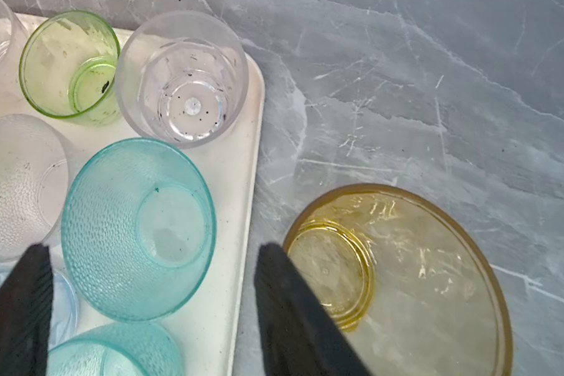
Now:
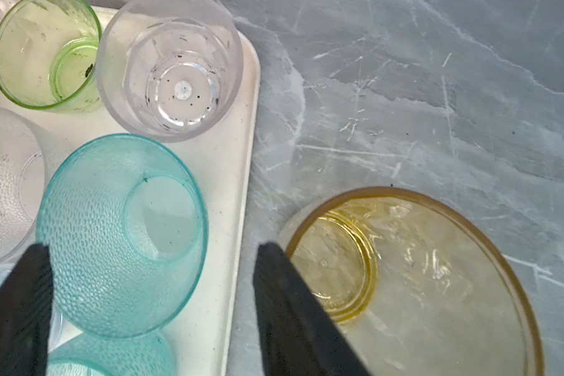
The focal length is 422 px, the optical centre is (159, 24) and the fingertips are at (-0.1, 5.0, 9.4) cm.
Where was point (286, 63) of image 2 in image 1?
[289, 83]
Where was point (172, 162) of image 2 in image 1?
[184, 170]
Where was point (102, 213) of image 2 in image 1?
[117, 217]
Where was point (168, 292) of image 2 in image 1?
[177, 290]
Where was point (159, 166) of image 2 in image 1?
[171, 175]
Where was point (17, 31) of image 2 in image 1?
[42, 48]
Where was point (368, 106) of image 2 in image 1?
[366, 123]
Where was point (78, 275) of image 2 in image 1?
[97, 270]
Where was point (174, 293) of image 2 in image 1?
[182, 289]
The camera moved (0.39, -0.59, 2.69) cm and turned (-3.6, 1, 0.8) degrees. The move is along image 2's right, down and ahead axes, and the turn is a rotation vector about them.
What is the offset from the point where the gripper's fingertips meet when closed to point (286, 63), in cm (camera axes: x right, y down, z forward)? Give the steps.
Same point in image 1: (289, 83)
Lens distortion: small
Without the rotation = (289, 83) rotated by (3.6, -1, -0.8) degrees = (281, 54)
Parallax in y = 54 - 63 = -9 px, too small to triangulate
Depth: about 31.8 cm
Right of the camera = (x - centre x) * depth / focal length = (286 - 159) * 31.8 / 422 = 9.6 cm
Down from the camera = (y - centre y) * depth / focal length = (63 - 24) * 31.8 / 422 = 2.9 cm
Offset = (right, down, depth) - fingertips = (9.6, 2.9, 31.8) - (-0.1, 5.0, 9.4) = (9.7, -2.1, 22.4) cm
Between the fingers? no
